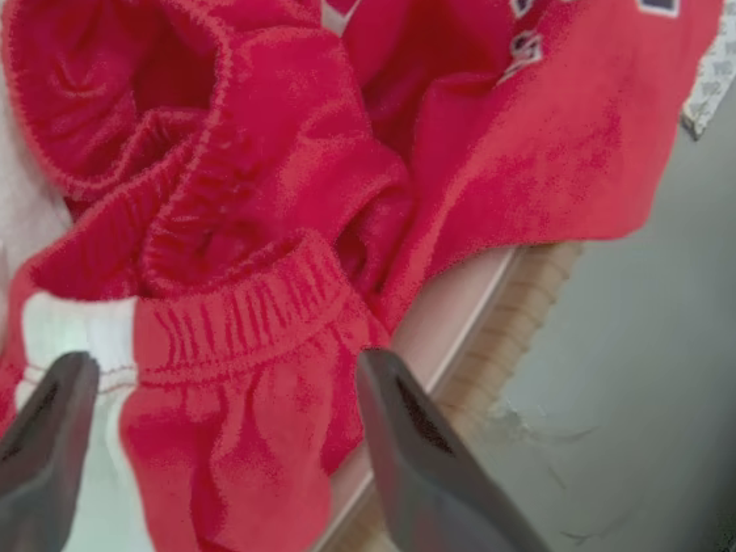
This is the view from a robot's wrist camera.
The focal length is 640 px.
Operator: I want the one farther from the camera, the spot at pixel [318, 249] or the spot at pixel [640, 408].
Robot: the spot at pixel [640, 408]
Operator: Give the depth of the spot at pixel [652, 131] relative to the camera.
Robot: around 0.165 meters
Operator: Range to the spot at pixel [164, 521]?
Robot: around 0.111 meters
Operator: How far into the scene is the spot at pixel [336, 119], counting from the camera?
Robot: around 0.153 meters
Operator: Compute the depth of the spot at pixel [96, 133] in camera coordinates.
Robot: around 0.141 meters
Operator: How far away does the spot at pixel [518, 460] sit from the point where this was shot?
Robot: around 0.386 meters
